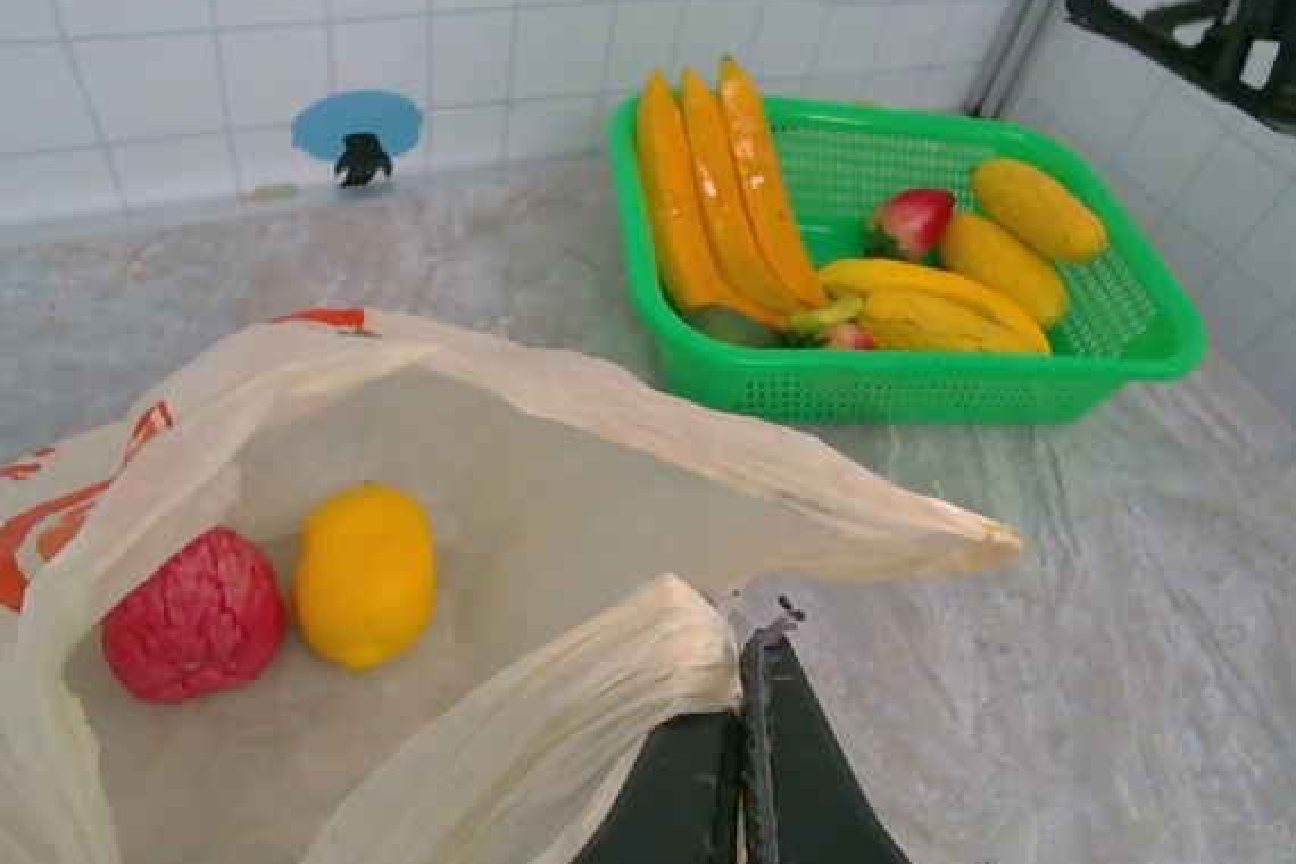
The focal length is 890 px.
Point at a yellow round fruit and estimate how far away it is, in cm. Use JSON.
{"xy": [364, 574], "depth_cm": 38.6}
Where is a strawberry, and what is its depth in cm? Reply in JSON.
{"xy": [917, 221], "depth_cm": 66.0}
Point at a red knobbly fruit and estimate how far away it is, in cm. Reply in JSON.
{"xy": [194, 615], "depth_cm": 34.9}
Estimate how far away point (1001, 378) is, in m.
0.52
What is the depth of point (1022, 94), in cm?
92.6
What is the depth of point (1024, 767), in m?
0.45
